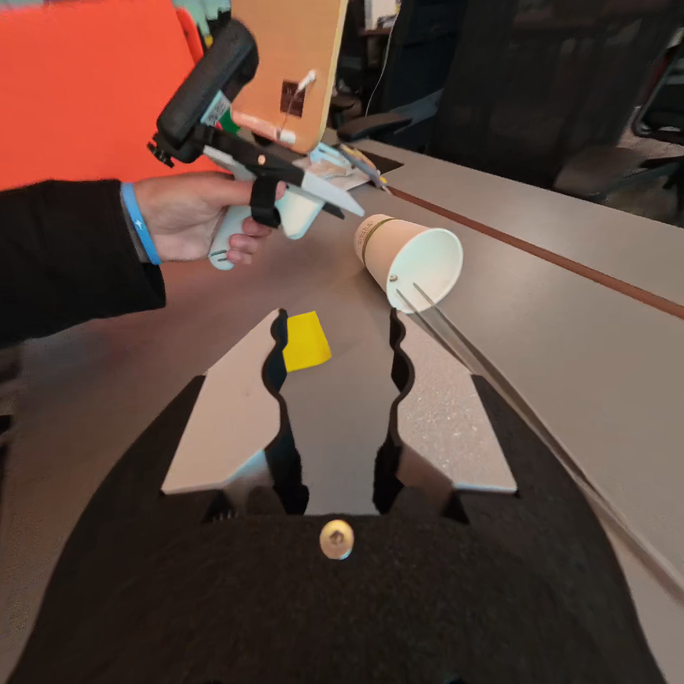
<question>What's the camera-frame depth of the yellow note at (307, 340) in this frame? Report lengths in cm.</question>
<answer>31.0 cm.</answer>
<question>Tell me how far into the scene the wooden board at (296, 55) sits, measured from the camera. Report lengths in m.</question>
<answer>0.406 m.</answer>
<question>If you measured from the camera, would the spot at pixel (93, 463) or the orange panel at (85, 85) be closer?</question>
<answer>The spot at pixel (93, 463).</answer>
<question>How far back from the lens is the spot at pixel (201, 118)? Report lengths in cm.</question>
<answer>25.0 cm.</answer>
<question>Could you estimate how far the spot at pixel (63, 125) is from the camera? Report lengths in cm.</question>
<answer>43.0 cm.</answer>
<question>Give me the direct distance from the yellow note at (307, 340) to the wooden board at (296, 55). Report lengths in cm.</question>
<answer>41.6 cm.</answer>
